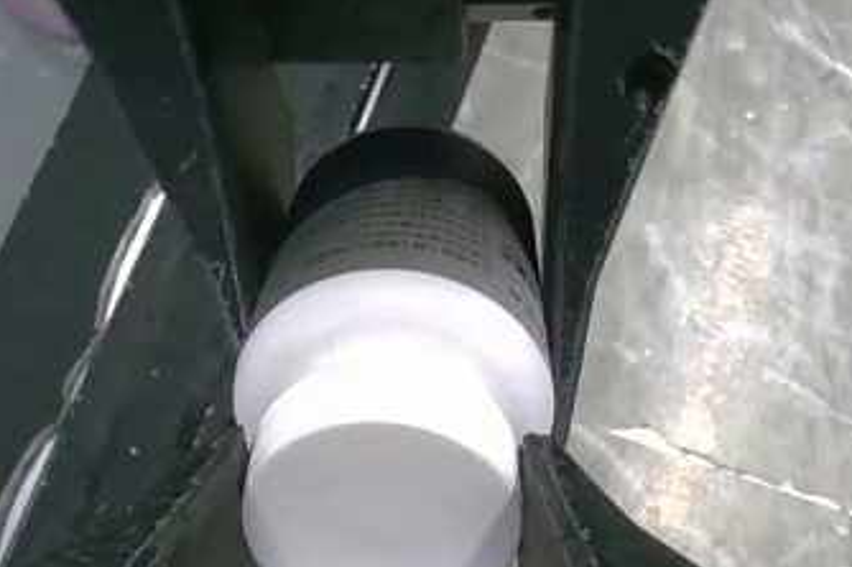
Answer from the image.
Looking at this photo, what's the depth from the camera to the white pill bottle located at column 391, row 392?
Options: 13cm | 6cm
13cm
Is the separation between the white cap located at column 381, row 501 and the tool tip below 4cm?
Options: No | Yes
Yes
